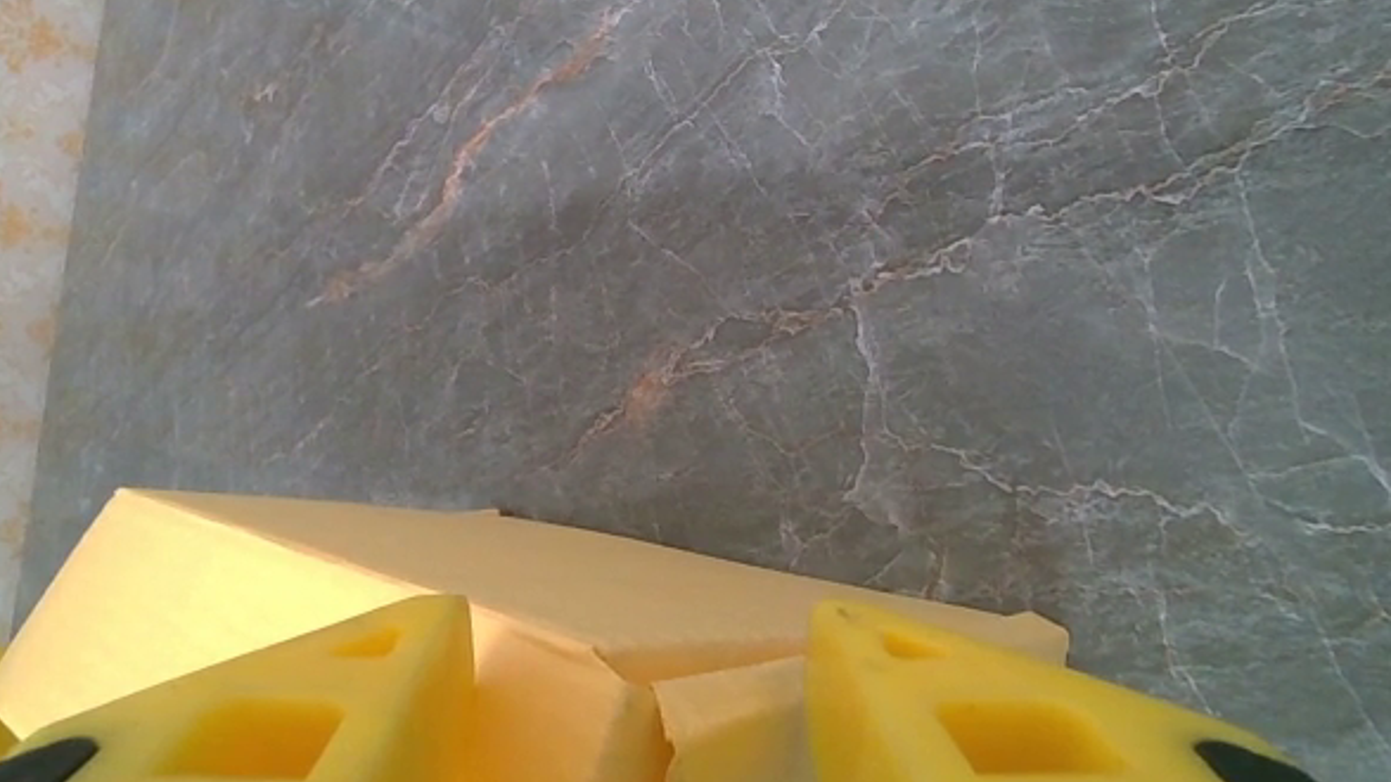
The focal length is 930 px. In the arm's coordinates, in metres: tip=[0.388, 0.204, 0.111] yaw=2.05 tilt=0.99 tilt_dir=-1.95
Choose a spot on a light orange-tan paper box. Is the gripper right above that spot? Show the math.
Light orange-tan paper box: at (640, 733)
Where the gripper would land: (645, 641)
Error right in the image: about 0.005 m
Error up in the image: about -0.007 m
Image right, in the arm's axes = (cos(yaw), sin(yaw)) = (cos(2.05), sin(2.05)) = (-0.461, 0.887)
Image up, in the arm's axes = (-sin(yaw), cos(yaw)) = (-0.887, -0.461)
Move = error right * image right + error up * image up = 0.005 * (-0.461, 0.887) + (-0.007) * (-0.887, -0.461) = (0.004, 0.008) m
Goal = tip + move = (0.388, 0.204) + (0.004, 0.008) = (0.392, 0.212) m
Distance to move = sqrt(0.004^2 + 0.008^2) = 0.009 m
Lined up (within 0.02 m)? 0.009 < 0.02, so yes
